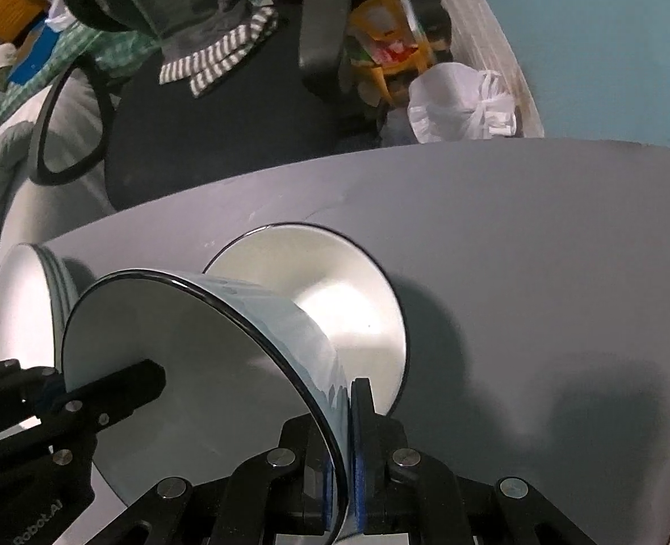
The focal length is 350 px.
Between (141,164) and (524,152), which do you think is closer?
(524,152)

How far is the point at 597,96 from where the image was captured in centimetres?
26.2

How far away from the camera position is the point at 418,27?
1.733 ft

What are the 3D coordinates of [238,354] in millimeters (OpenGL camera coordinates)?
(-39, -32, -134)

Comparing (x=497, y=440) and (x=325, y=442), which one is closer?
(x=325, y=442)

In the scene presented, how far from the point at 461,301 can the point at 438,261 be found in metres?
0.025

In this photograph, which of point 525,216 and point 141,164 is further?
point 141,164

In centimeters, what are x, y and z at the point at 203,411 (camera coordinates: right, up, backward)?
(-5.7, -5.8, -13.3)

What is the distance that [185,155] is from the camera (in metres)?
0.493

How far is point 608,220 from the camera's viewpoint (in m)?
0.163

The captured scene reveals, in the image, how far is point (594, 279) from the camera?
163 millimetres

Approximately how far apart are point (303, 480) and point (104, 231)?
27.1 cm

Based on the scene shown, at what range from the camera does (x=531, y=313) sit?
171 mm

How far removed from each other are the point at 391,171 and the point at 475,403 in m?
0.141

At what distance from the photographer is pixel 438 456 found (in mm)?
174

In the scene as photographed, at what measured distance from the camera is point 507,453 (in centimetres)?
16.5

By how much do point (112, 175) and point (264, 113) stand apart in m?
0.310

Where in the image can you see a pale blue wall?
(637, 47)
